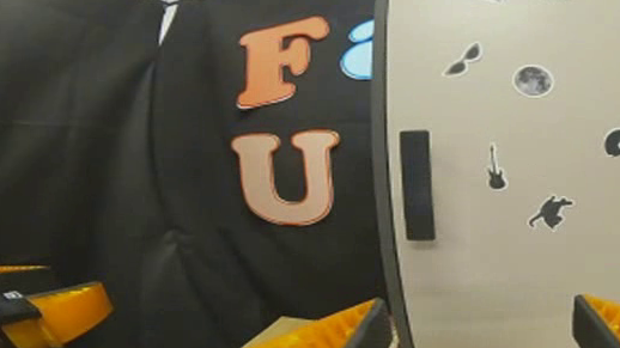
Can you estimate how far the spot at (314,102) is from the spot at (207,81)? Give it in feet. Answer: around 1.4 feet
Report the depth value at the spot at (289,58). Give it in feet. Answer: around 4.1 feet
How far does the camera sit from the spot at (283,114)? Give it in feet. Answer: around 4.1 feet
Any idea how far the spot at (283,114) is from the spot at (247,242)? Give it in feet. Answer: around 1.6 feet
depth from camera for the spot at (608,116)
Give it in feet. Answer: around 1.1 feet
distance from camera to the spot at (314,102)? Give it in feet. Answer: around 4.0 feet
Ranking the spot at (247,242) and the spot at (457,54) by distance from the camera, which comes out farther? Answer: the spot at (247,242)
